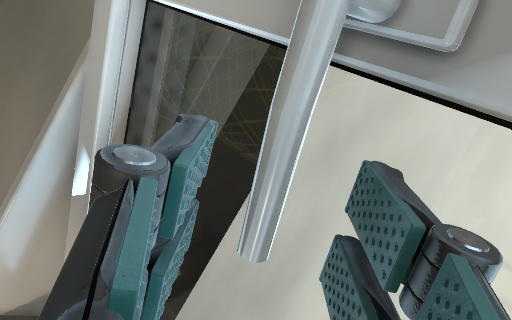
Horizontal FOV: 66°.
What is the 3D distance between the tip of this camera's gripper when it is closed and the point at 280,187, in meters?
0.04

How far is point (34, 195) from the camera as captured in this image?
55.8cm

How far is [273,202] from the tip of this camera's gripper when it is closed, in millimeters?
39

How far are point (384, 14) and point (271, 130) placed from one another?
6.3 centimetres

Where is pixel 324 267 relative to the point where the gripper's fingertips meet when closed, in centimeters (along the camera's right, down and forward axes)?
(2.0, 1.8, 2.1)

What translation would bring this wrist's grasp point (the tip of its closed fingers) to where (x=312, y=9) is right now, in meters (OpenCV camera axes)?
(0.015, -0.075, 0.012)

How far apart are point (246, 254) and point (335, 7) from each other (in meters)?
0.11

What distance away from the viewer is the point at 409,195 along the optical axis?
11.0 centimetres

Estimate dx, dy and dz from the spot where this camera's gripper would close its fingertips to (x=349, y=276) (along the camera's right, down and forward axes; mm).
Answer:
(24, 15, -3)

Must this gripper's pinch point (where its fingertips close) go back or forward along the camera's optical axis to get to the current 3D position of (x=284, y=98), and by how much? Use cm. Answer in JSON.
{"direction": "forward", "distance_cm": 2.3}

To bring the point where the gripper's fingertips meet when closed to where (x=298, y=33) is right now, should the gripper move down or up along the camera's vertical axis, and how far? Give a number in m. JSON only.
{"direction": "up", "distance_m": 0.068}

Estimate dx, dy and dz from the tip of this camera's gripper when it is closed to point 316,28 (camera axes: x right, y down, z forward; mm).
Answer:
(16, -68, 13)

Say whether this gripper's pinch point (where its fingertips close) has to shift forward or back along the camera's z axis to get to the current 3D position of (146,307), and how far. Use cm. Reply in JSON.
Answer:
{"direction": "back", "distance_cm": 2.4}

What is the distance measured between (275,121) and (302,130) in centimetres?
1.1

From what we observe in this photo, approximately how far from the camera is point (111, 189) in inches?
3.15

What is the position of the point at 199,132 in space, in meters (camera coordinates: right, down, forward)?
(-0.016, -0.008, 0.115)

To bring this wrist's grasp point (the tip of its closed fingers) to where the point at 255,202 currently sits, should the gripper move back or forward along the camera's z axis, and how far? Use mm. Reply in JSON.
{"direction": "forward", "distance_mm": 41}

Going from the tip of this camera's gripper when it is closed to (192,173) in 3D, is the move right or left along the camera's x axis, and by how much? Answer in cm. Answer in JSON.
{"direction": "left", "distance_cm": 2.0}

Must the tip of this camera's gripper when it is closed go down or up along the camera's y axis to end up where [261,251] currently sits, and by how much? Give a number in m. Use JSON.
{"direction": "down", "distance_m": 0.019}

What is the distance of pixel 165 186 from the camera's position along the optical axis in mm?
87
